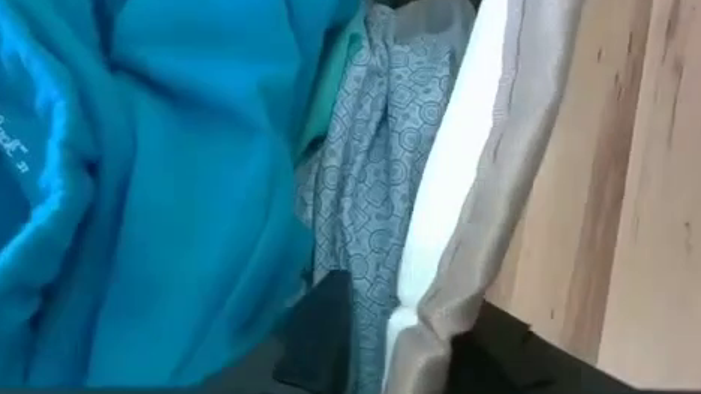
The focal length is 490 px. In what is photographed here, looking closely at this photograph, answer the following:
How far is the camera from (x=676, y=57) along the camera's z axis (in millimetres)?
254

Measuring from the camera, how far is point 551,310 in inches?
9.75

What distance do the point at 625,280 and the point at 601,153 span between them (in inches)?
2.61

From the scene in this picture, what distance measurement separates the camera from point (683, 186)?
24.4 cm

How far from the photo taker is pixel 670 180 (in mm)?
245

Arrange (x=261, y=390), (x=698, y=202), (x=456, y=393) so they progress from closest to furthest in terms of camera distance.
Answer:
(x=261, y=390)
(x=456, y=393)
(x=698, y=202)

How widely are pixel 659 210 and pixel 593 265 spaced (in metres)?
0.043

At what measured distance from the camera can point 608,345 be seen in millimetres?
240

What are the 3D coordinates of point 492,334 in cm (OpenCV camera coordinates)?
(2.1, 2.1, 7.3)

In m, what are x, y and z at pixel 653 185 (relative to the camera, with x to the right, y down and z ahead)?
(0.154, -0.006, 0.246)

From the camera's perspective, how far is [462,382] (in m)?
0.075

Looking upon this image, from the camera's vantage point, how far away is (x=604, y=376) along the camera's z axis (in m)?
0.061

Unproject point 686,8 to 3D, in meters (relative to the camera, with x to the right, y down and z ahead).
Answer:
(0.177, -0.099, 0.258)

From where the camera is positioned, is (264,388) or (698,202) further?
(698,202)

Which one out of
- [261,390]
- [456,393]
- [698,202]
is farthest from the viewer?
[698,202]

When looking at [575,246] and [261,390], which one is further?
[575,246]

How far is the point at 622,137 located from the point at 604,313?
0.092 meters

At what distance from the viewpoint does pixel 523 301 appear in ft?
0.822

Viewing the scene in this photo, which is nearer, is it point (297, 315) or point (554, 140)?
point (297, 315)

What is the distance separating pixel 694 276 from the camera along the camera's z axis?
0.239 meters

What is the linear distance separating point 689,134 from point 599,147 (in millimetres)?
43

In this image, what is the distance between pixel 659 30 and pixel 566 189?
0.098m
